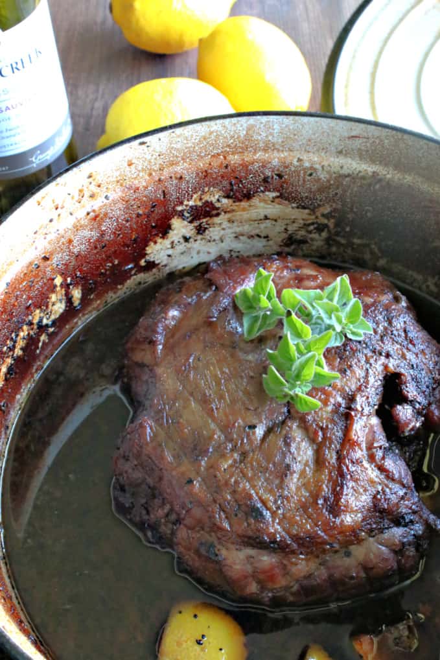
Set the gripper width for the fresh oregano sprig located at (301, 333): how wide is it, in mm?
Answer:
roughly 65 millimetres
